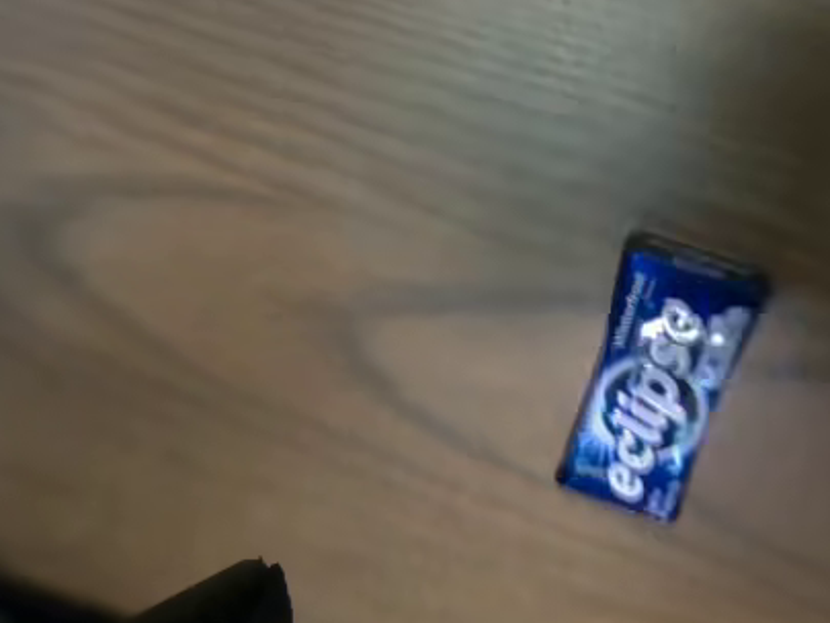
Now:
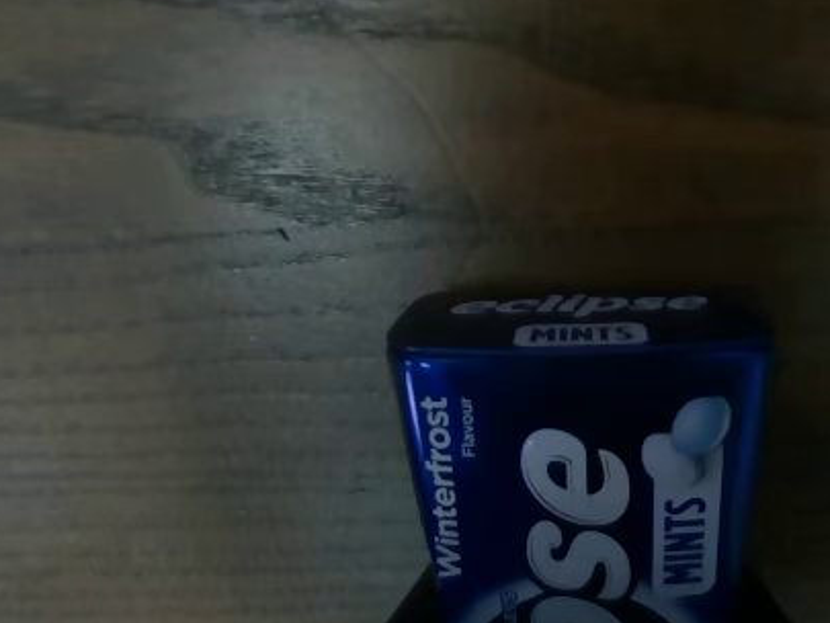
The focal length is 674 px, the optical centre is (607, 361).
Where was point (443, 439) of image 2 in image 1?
moved
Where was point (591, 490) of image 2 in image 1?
moved
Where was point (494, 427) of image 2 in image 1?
moved
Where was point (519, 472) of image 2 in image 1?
moved
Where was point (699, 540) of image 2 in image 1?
moved
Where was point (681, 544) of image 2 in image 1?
moved
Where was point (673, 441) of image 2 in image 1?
moved
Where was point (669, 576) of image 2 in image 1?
moved
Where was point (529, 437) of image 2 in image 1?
moved
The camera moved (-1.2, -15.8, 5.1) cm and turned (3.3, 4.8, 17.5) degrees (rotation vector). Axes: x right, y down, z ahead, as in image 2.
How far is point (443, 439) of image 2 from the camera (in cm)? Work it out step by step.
Same point in image 1: it moved, so can't triangulate
Depth by eye ≈ 7.2 cm
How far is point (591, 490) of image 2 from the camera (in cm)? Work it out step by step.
Same point in image 1: it moved, so can't triangulate
Depth by eye ≈ 7.3 cm
